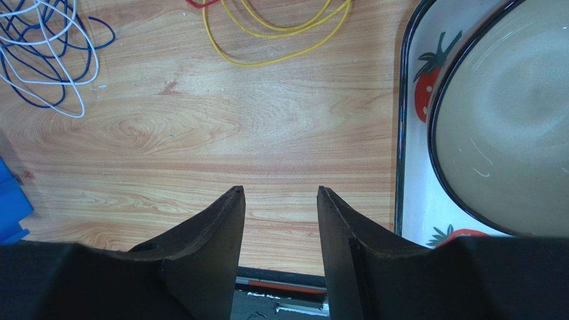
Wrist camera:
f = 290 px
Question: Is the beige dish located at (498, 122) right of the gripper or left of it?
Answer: Right for the beige dish located at (498, 122).

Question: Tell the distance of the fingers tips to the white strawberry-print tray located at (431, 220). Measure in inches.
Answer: The white strawberry-print tray located at (431, 220) is 5.9 in away.

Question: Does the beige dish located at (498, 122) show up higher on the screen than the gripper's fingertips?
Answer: Yes.

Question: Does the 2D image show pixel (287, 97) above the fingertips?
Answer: Yes.

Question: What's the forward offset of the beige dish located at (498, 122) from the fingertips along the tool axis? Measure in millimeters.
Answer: Roughly 47 mm.

